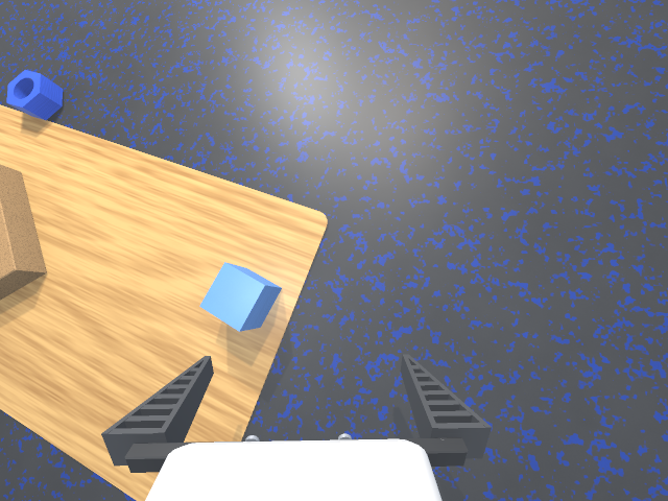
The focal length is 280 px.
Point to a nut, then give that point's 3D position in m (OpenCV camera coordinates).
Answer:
(40, 97), at (-0.290, -0.151, 0.279)

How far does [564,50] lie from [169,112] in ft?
1.14

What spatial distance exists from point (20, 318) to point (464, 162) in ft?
1.34

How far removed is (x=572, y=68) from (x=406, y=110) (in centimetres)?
12.9

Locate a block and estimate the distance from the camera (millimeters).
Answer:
(240, 297), 190 millimeters

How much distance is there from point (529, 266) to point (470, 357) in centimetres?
7.6

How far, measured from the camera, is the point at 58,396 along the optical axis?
23.5 centimetres

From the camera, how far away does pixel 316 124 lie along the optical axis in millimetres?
247

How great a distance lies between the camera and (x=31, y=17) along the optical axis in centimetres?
33.3

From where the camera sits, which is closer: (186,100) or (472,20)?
(472,20)

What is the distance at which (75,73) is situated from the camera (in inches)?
11.98

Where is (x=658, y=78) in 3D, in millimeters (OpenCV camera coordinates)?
(240, -127, 209)

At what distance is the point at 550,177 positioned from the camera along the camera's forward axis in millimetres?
208

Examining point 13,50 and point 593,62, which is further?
point 13,50

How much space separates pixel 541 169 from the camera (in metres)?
0.21

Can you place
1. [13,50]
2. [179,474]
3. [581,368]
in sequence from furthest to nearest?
[13,50]
[581,368]
[179,474]

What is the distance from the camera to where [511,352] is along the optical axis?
0.626ft

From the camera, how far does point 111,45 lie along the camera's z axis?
0.30 m

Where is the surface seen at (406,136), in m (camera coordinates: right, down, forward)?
(0.059, -0.094, 0.232)
